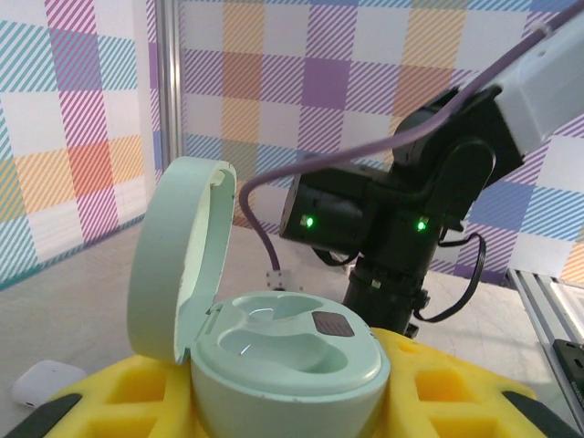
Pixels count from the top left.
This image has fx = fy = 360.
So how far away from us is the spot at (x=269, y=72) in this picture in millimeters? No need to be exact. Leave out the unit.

709

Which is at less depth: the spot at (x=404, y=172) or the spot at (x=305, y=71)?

spot at (x=404, y=172)

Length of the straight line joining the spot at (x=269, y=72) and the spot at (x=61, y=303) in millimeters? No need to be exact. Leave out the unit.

539

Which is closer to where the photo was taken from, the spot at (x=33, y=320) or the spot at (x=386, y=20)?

spot at (x=33, y=320)

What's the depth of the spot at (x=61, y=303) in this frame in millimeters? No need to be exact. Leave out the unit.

474

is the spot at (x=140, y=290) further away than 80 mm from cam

No

